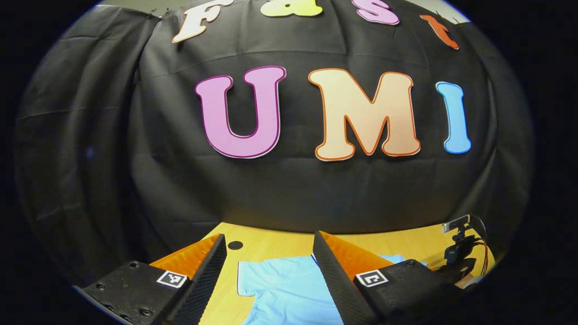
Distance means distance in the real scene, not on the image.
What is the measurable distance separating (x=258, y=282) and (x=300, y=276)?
108 millimetres

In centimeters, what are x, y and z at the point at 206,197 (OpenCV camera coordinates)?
(-30.6, 15.1, 60.1)

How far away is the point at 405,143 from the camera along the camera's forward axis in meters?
0.424

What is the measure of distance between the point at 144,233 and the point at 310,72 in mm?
1041

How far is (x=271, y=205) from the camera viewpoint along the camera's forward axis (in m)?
0.562

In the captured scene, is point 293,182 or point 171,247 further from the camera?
point 171,247

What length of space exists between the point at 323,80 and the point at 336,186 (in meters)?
0.342

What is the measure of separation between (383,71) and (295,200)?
530mm

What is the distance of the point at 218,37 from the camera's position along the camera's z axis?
43.2 centimetres

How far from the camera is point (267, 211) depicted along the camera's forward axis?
57.3 centimetres

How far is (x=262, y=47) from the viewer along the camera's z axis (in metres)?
0.427

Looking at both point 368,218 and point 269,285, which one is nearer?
point 269,285

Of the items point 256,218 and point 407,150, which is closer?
point 407,150

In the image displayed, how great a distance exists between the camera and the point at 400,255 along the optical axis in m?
0.382

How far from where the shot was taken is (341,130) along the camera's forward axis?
1.468 ft

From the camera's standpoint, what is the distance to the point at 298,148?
1.588 feet

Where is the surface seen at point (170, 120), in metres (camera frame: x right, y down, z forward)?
(-0.425, -0.175, 0.520)

